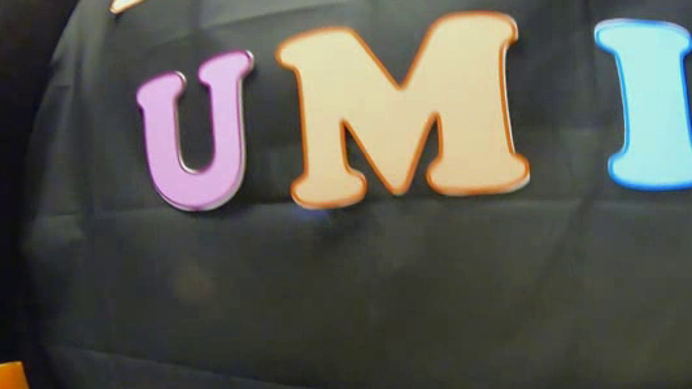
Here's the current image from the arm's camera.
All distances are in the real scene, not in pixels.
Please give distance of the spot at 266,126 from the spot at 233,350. 436 millimetres.
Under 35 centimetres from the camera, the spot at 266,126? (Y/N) N.
